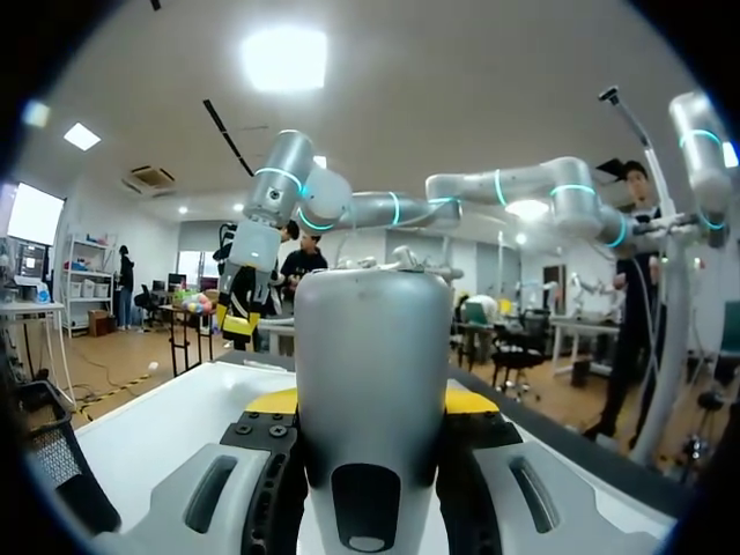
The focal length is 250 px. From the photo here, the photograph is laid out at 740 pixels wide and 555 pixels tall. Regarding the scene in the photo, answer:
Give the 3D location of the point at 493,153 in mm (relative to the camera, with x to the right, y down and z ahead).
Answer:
(1373, -1550, 2328)

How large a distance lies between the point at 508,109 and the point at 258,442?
8.399 feet

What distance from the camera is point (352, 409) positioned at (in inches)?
2.54

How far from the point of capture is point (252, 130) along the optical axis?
2017 mm

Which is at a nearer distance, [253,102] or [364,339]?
[364,339]

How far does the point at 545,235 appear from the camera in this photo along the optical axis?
444.8 cm

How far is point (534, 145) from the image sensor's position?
196.2cm

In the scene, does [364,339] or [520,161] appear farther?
[520,161]

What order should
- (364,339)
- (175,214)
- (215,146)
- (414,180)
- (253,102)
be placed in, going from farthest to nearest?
1. (175,214)
2. (414,180)
3. (215,146)
4. (253,102)
5. (364,339)

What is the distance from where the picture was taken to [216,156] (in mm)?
2380

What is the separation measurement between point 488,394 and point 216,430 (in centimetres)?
48.9

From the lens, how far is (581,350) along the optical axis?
2884 millimetres

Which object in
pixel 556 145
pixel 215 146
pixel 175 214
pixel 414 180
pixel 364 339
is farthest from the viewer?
pixel 175 214

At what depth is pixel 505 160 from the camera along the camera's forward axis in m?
2.406

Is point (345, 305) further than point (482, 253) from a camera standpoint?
No

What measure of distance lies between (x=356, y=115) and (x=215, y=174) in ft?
7.772

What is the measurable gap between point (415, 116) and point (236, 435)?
2.552 metres

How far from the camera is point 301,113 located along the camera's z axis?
6.172 ft

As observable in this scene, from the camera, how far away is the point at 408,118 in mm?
1980

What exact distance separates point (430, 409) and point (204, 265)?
544.4 cm

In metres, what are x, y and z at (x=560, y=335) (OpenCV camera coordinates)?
(2.553, 0.698, 2.640)

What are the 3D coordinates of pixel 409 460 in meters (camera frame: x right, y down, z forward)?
(0.011, 0.058, 0.065)

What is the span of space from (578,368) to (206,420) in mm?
3438
